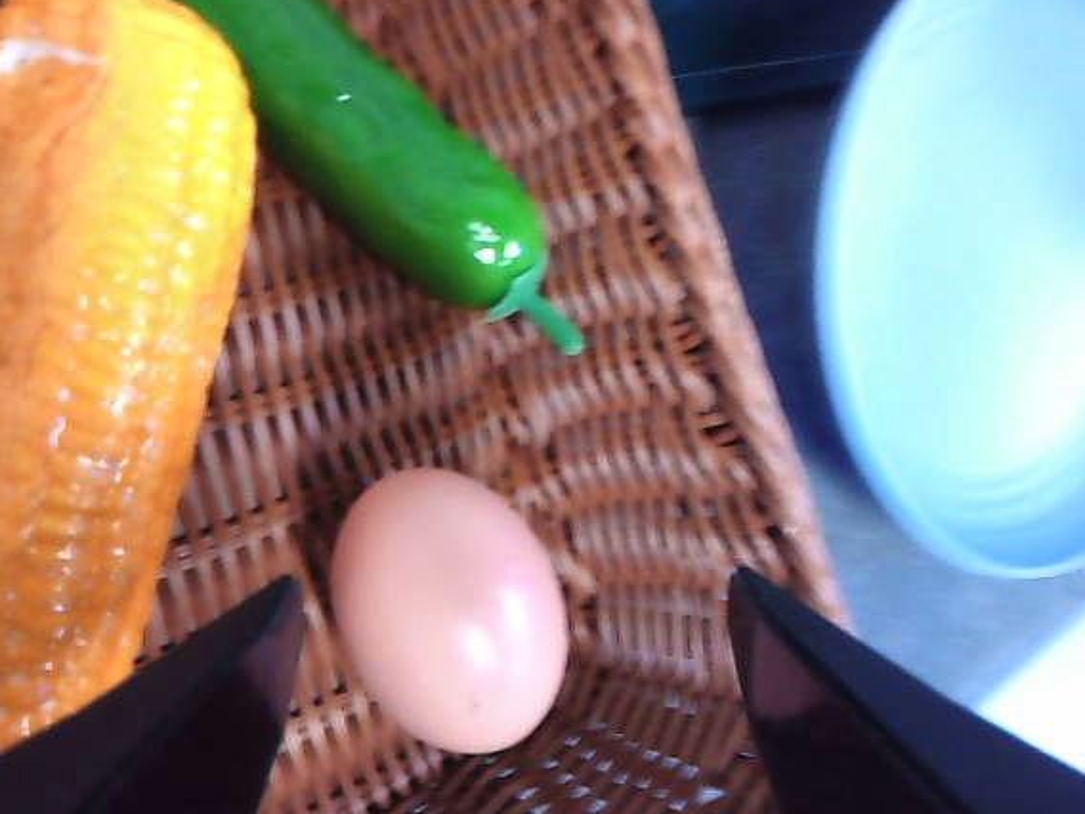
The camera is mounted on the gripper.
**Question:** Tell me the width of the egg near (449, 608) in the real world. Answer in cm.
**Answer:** 4.4 cm

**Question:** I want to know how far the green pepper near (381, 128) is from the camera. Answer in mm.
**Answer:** 177 mm

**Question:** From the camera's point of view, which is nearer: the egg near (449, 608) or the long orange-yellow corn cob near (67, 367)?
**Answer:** the long orange-yellow corn cob

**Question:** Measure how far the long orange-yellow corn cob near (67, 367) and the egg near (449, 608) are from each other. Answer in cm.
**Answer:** 7.4 cm

